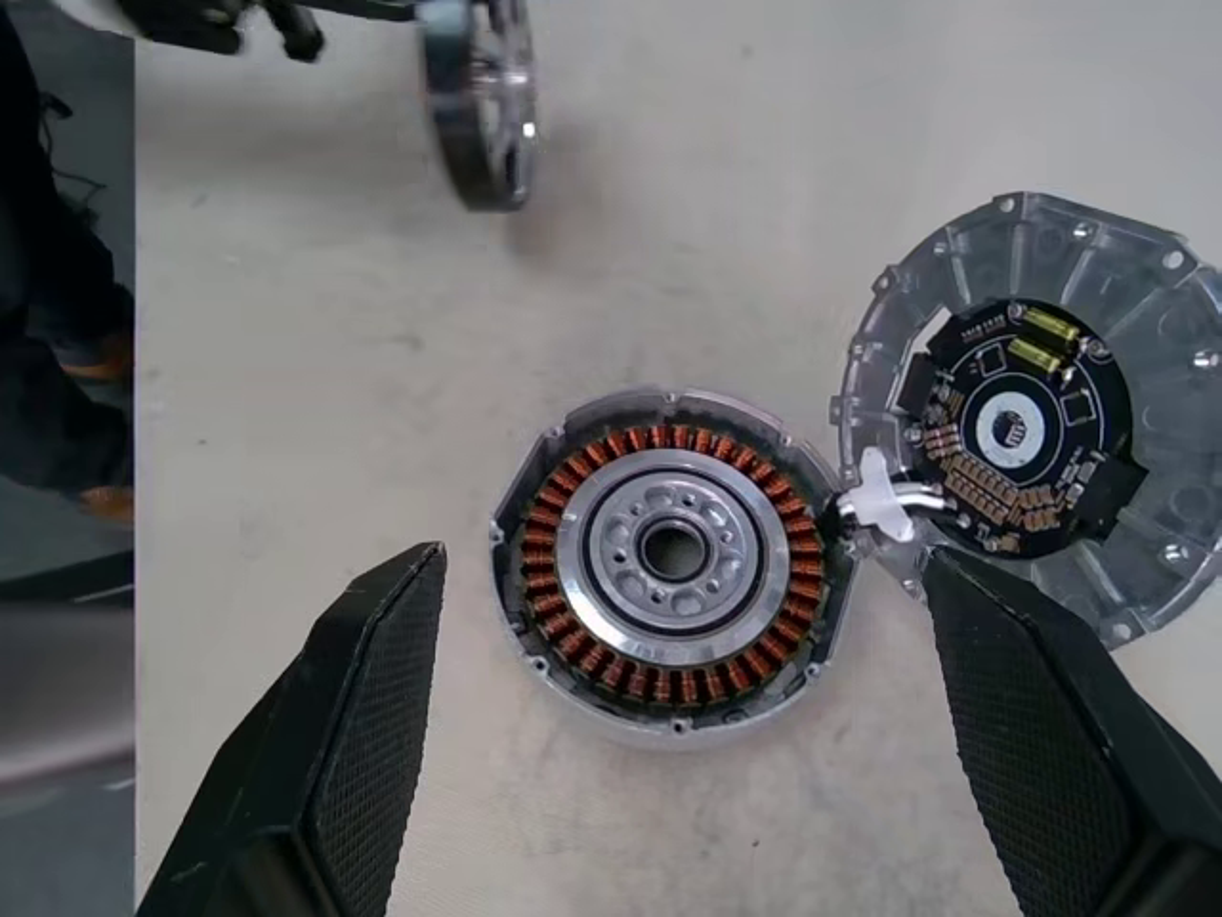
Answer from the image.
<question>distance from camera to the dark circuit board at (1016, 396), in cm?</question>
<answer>15.0</answer>
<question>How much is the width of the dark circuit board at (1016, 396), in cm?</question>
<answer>4.7</answer>
